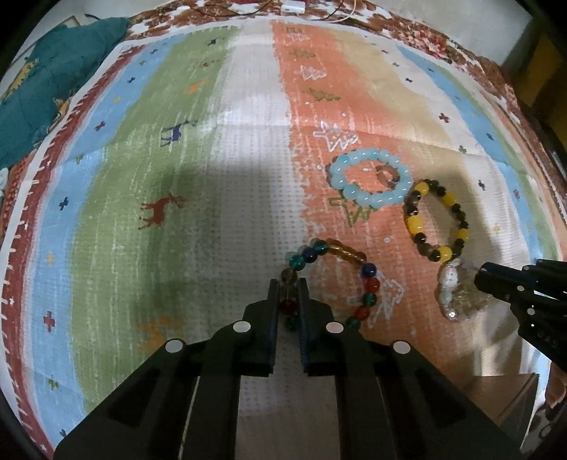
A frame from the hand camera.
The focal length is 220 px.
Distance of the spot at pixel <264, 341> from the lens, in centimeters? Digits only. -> 7.5
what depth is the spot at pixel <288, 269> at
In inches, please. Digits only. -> 5.0
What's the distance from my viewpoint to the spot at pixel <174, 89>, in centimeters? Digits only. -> 19.3
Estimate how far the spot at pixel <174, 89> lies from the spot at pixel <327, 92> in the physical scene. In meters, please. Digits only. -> 0.183
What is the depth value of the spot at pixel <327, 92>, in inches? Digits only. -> 8.2
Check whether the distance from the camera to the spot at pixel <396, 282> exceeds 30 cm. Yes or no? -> no
